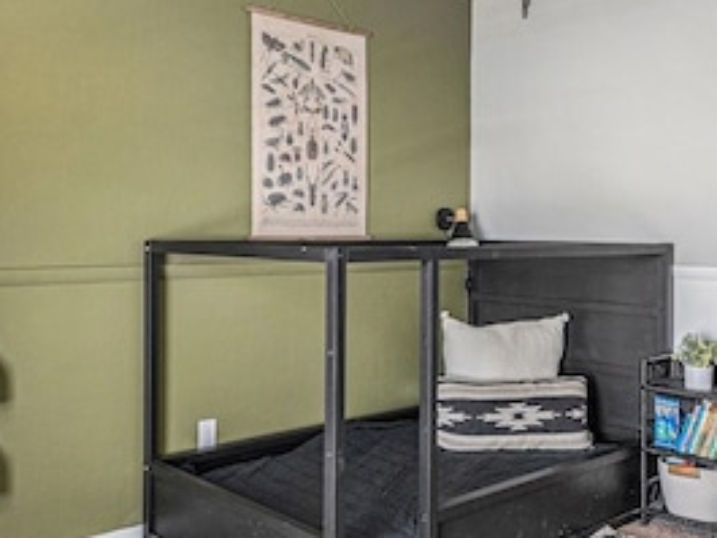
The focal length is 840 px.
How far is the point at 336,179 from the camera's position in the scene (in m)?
3.80

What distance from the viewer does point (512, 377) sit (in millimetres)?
3510

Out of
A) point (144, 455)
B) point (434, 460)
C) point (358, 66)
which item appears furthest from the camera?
point (358, 66)

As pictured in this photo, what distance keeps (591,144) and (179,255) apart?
198 cm

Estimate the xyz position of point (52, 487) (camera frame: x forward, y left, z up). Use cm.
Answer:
(284, 107, -76)

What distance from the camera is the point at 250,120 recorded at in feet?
11.3

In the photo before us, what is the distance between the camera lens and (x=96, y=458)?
2.96 m

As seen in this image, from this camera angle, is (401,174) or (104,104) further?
(401,174)

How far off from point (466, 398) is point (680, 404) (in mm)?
806

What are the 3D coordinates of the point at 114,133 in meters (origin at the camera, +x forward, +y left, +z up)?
(2.98, 0.90, 0.49)

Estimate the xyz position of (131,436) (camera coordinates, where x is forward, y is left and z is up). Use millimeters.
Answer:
(3065, 853, -622)

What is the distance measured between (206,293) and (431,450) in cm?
117

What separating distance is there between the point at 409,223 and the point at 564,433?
1.28m

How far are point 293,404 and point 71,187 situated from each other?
1.37 m

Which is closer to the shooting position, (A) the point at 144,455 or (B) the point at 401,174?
(A) the point at 144,455

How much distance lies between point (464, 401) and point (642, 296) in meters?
0.93

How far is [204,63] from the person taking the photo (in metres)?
3.26

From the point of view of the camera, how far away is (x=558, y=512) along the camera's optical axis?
3106 millimetres

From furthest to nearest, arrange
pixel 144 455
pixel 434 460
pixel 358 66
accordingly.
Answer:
pixel 358 66 > pixel 144 455 > pixel 434 460

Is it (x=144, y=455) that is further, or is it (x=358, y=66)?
(x=358, y=66)

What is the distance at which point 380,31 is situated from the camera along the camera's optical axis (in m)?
3.93

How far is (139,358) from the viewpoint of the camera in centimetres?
308

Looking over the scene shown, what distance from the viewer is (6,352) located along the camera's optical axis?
2.72 meters
